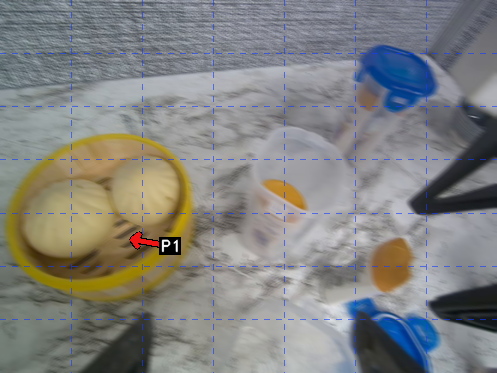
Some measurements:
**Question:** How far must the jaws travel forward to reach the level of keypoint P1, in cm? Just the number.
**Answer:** 13.1

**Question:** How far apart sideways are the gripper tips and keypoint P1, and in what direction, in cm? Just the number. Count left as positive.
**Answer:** 12.4

